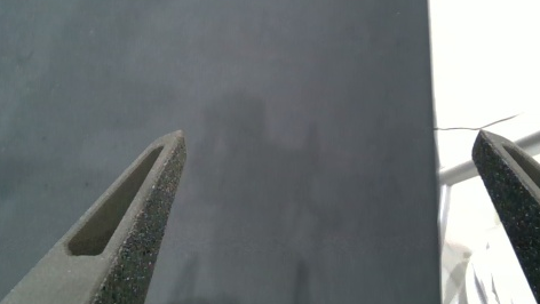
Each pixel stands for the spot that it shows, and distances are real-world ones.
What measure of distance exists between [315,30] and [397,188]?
0.212m

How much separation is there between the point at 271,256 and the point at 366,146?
0.533 ft

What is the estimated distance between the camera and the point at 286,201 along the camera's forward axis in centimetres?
38.1

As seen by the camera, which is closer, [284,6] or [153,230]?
[153,230]

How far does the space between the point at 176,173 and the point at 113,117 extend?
28.6 centimetres

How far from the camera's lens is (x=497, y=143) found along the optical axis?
0.108 metres

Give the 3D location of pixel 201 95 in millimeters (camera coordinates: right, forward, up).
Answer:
(-71, 398, 59)

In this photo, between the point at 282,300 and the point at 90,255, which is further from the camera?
the point at 282,300

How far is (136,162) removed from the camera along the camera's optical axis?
108 millimetres

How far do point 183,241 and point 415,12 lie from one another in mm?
411

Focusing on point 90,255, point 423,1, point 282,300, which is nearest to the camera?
point 90,255

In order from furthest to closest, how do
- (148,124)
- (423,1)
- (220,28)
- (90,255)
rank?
(423,1) → (220,28) → (148,124) → (90,255)

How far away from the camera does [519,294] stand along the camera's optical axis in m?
0.624

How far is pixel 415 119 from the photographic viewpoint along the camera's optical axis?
43.9cm

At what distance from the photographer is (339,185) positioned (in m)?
0.396

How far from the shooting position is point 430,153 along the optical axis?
1.407ft

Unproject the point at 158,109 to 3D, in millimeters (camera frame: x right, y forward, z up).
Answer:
(-112, 385, 43)

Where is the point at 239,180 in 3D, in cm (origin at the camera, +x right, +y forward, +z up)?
(-3.0, 37.8, -2.8)

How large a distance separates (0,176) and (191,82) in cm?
19.0

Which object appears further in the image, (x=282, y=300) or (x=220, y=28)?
(x=220, y=28)

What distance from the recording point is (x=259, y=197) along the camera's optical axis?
1.235ft

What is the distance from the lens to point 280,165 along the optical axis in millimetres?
391

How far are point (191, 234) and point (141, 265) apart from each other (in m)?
0.271
